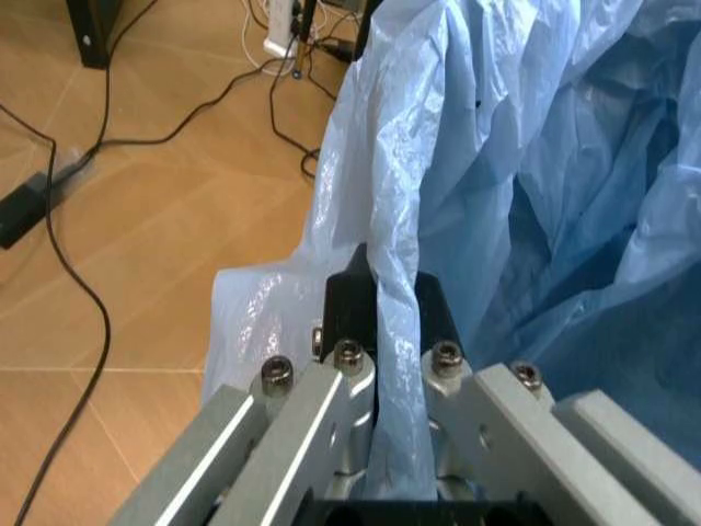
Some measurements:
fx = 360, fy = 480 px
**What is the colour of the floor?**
Light brown or tan

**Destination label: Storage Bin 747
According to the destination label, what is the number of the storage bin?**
The storage bin number is 747.

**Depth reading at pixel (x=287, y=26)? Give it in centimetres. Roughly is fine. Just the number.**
111

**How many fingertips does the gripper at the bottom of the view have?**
Two

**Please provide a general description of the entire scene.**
A metal gripper with dark fingertips is holding a fold of thin, translucent blue plastic, which spreads across the right side of the view. To the left, dark cables run across a tiled floor, and a white object lies near the top among further cables.

